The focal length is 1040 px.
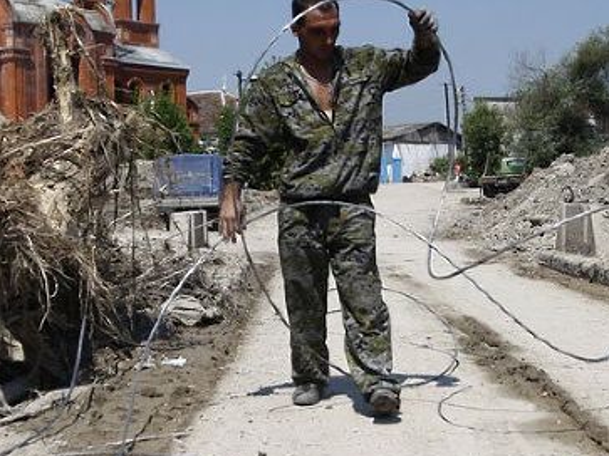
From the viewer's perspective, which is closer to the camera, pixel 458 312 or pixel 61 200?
pixel 61 200

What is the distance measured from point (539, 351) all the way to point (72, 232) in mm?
3538

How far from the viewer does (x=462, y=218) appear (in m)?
29.3

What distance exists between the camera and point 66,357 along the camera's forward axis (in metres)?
7.47

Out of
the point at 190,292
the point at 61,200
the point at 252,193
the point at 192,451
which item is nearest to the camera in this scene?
the point at 192,451

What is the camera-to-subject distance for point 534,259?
51.7 ft

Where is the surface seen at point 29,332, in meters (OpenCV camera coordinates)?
(-1.93, 0.74, 7.11)

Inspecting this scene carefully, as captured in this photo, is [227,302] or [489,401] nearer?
[489,401]

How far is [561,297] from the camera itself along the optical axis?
458 inches

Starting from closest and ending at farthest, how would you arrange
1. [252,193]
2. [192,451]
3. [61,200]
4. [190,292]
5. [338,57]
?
[192,451], [338,57], [61,200], [190,292], [252,193]

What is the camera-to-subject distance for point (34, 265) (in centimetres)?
675

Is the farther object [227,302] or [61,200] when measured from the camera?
[227,302]

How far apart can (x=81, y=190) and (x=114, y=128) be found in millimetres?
646

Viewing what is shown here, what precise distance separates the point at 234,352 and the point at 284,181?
2656mm

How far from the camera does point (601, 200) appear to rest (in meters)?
21.0

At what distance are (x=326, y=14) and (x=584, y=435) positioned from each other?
8.54 ft

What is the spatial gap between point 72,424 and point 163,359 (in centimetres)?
200

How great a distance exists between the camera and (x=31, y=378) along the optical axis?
718 centimetres

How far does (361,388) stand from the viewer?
222 inches

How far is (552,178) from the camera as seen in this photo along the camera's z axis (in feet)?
87.0

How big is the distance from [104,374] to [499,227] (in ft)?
60.1

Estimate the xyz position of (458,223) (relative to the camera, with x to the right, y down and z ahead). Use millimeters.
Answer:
(4033, -101, 28087)

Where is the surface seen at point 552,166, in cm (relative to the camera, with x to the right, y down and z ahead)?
(659, -163, 2877)
